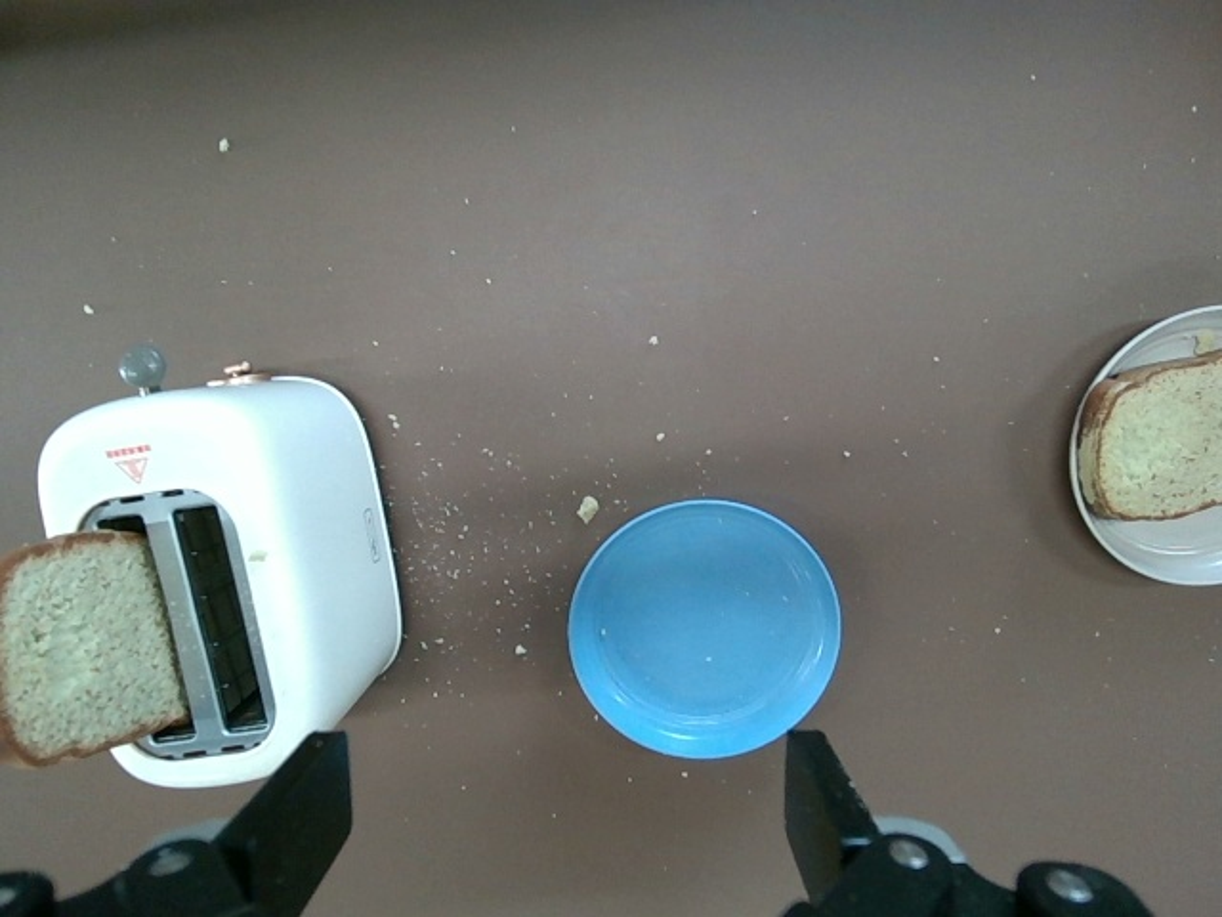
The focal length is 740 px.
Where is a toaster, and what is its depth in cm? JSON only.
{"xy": [243, 472], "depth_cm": 38.7}
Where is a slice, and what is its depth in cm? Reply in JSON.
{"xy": [90, 682], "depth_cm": 35.7}
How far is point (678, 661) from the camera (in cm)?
56.3
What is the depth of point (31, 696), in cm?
32.8
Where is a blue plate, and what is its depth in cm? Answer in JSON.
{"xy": [707, 610], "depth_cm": 55.5}
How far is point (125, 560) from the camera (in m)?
0.39
